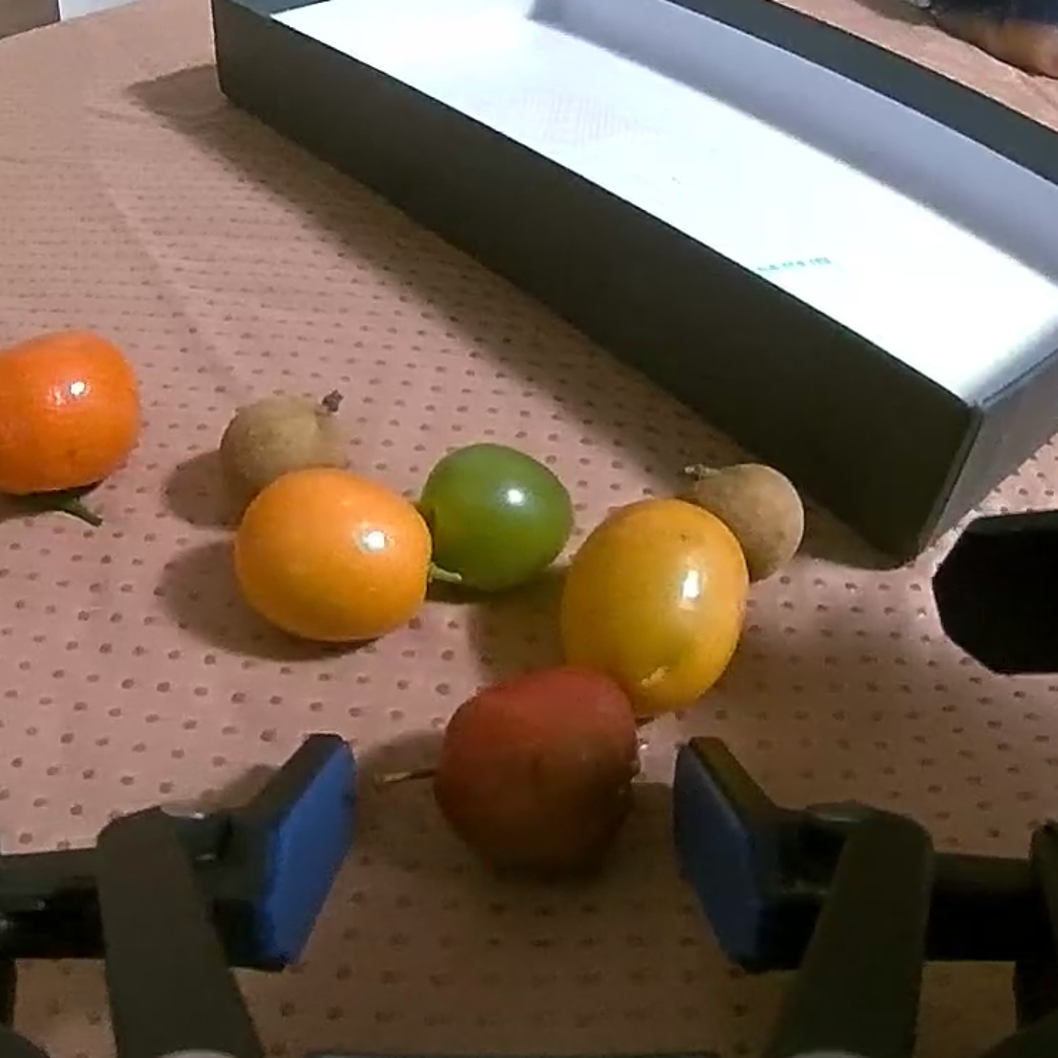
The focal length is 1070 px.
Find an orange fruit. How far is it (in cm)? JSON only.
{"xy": [331, 554], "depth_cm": 17.5}
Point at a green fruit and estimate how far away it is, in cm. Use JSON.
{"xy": [499, 516], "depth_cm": 19.1}
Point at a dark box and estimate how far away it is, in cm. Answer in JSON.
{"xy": [831, 246], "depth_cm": 30.9}
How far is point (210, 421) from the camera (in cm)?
23.3
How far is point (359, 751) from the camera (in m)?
0.17
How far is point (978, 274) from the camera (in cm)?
30.7
